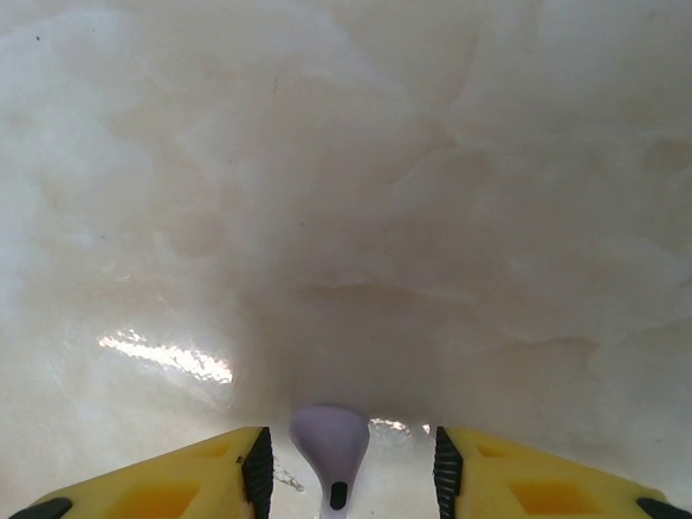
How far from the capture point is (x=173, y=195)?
9.2 cm

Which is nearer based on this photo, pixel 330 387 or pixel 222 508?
pixel 222 508

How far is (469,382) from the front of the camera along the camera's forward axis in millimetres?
95

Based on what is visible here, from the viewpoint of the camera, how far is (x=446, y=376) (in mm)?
95

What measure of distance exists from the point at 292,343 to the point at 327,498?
1.23 inches

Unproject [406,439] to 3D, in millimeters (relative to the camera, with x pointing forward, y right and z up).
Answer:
(99, 13, -39)

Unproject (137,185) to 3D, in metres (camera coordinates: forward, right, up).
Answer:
(0.093, -0.041, 0.015)

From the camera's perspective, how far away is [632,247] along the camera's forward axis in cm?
8.6

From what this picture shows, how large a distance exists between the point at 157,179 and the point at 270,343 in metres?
0.04

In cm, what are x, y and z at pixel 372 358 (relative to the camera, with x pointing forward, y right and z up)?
(9.6, 0.5, -2.1)

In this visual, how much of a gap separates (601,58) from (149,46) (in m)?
0.08

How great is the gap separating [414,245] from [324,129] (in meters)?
0.03

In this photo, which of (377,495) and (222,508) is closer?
(222,508)

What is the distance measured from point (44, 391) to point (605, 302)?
0.402 feet

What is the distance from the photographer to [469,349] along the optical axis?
3.67 inches

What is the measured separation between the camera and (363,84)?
84mm

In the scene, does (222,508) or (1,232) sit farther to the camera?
(1,232)

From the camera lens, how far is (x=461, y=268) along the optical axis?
0.09 meters

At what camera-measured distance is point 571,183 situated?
0.277 feet

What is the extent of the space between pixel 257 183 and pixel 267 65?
0.070 ft

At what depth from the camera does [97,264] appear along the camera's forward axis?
9.7 cm
